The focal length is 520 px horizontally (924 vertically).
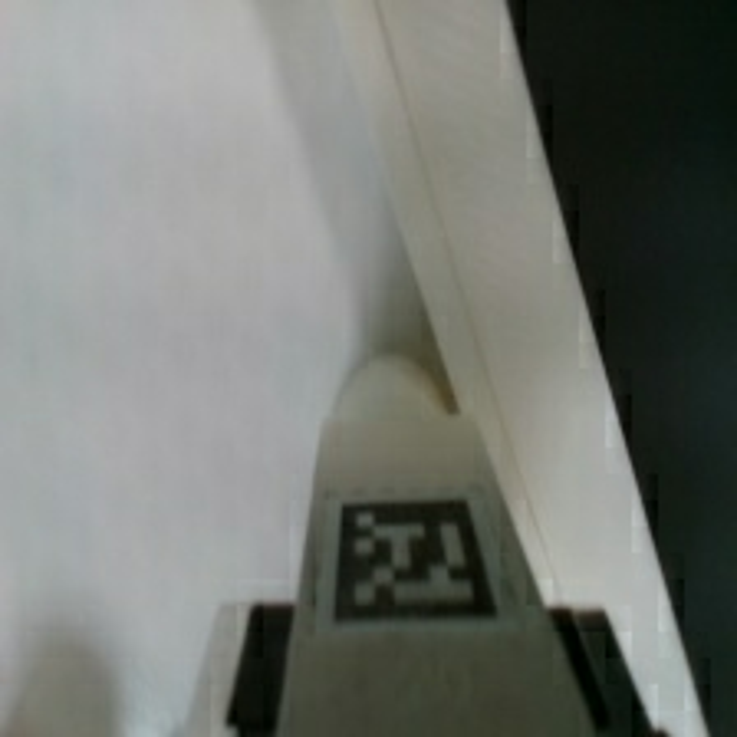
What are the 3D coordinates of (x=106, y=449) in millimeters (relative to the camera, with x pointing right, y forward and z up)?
(-66, 128, -12)

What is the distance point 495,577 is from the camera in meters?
0.069

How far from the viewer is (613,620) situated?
4.50 inches

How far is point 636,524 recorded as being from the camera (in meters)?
0.111

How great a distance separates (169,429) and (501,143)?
0.087 m

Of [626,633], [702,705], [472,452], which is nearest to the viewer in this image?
[472,452]

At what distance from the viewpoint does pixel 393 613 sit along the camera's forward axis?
6.4 centimetres

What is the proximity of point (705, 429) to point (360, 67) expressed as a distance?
0.353 feet

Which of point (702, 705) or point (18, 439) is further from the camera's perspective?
point (702, 705)

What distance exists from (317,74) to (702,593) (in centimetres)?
12.9

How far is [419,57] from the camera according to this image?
0.096m

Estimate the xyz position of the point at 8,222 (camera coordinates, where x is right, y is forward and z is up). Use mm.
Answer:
(-84, 120, 18)

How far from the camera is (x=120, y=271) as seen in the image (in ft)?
0.403

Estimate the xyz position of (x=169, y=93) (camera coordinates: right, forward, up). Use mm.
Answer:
(-46, 118, 34)

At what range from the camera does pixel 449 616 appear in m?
0.064

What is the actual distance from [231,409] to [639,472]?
0.106 metres

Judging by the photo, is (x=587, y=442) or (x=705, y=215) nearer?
(x=587, y=442)

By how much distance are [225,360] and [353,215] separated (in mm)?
37

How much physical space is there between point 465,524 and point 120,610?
100 millimetres

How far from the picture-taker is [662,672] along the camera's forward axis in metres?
0.117

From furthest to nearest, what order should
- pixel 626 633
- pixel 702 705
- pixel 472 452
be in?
pixel 702 705, pixel 626 633, pixel 472 452

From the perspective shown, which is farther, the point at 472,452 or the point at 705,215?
the point at 705,215

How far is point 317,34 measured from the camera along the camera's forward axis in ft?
0.385
